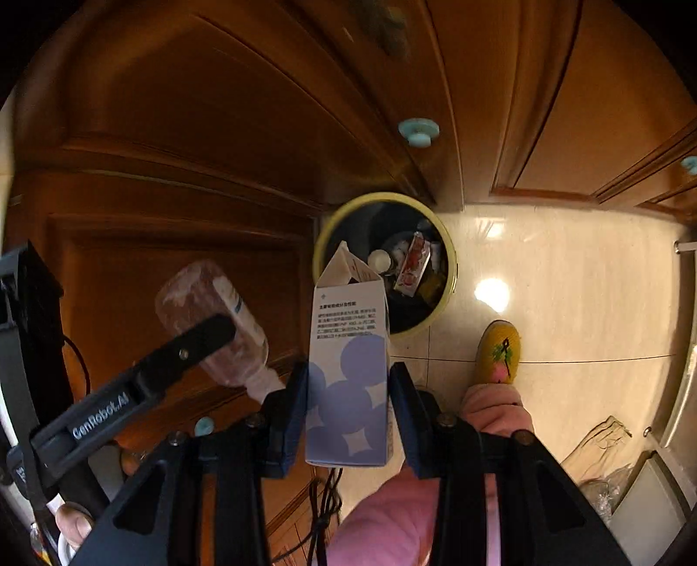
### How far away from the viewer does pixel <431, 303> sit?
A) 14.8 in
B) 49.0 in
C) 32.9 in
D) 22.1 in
D

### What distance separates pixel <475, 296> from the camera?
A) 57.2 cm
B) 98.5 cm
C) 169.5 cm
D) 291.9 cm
A

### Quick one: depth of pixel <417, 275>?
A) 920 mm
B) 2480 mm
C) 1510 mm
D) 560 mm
D

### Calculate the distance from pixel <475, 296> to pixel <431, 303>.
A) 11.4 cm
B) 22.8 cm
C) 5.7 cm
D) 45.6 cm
A

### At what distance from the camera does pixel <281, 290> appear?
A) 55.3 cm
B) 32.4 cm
A

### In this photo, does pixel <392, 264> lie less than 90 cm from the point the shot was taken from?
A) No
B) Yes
B

